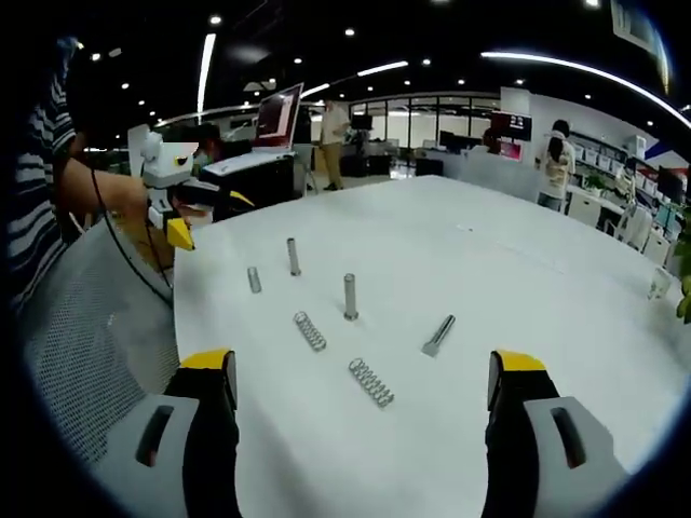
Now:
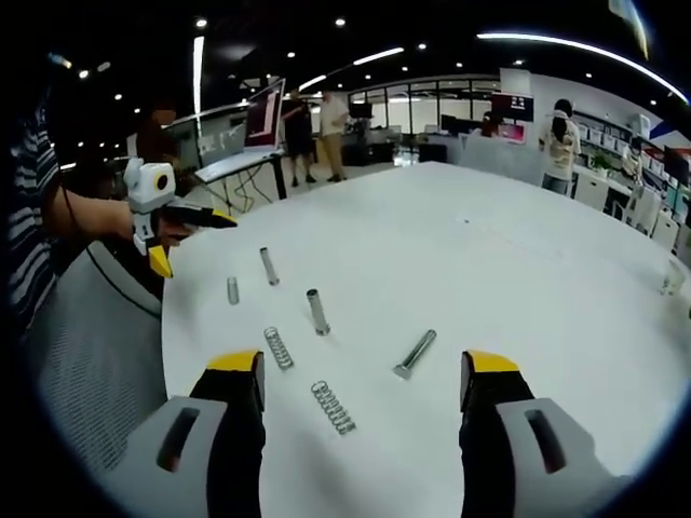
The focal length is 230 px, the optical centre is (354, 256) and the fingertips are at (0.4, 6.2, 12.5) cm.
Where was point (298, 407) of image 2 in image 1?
[336, 383]
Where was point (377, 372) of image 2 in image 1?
[407, 351]
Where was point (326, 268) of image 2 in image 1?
[346, 261]
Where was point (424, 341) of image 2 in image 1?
[445, 324]
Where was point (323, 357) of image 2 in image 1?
[355, 339]
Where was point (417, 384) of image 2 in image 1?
[442, 361]
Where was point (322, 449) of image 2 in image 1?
[364, 421]
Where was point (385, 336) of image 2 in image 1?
[411, 320]
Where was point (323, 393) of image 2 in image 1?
[361, 369]
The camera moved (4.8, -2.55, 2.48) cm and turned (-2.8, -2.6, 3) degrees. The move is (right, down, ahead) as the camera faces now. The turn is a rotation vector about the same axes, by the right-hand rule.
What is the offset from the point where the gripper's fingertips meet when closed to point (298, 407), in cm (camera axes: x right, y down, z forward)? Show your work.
In image 1: (336, 383)
Lens distortion: too large to triangulate
Depth by eye ≈ 16.8 cm
Right of the camera ≈ -5.0 cm
Down from the camera ≈ 13.5 cm
Offset = (right, down, depth) - fingertips = (-5.0, 13.5, 16.8) - (0.4, 6.2, 12.5) = (-5.4, 7.3, 4.3) cm
Between the fingers? no
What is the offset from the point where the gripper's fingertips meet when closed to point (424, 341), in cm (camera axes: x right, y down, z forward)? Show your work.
In image 1: (445, 324)
Lens distortion: too large to triangulate
Depth by eye ≈ 21.4 cm
Right of the camera ≈ 7.1 cm
Down from the camera ≈ 8.6 cm
Offset = (right, down, depth) - fingertips = (7.1, 8.6, 21.4) - (0.4, 6.2, 12.5) = (6.7, 2.4, 8.9) cm
Between the fingers? no
